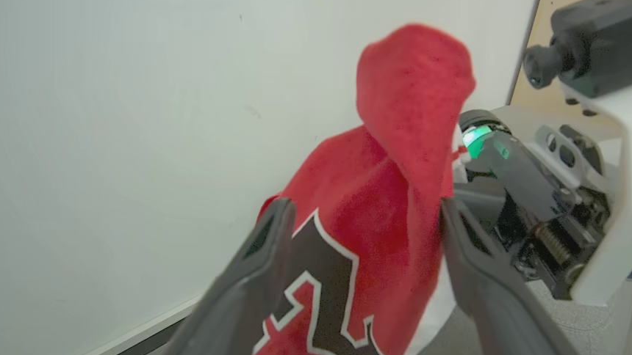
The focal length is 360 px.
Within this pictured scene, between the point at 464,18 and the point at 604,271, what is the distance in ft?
3.73

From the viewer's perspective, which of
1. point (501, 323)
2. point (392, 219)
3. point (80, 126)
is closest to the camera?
point (501, 323)

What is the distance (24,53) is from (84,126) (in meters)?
0.11

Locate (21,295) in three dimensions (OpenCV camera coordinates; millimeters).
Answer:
(-406, 164, 525)

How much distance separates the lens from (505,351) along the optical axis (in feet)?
0.20

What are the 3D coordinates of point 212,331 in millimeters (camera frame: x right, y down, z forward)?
(-19, 29, 69)

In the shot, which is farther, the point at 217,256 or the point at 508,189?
the point at 217,256

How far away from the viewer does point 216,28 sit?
0.58 m

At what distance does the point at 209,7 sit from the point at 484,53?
1.04 meters

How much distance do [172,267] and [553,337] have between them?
70.1 centimetres

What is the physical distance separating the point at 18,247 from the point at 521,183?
1.984 feet

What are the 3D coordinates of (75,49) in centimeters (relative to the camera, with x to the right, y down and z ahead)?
(-29.9, -16.0, 47.5)

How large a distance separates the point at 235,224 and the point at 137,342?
0.888ft

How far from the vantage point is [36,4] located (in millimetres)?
435

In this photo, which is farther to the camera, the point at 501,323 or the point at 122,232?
the point at 122,232

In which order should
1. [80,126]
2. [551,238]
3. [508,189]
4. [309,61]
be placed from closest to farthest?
1. [551,238]
2. [508,189]
3. [80,126]
4. [309,61]

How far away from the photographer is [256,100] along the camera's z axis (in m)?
0.68

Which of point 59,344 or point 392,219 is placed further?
point 59,344

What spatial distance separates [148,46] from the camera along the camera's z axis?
1.739ft

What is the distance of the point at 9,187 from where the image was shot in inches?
18.79

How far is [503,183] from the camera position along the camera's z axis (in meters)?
0.17

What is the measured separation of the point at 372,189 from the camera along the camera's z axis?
0.11 metres

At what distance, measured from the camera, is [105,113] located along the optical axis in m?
0.52
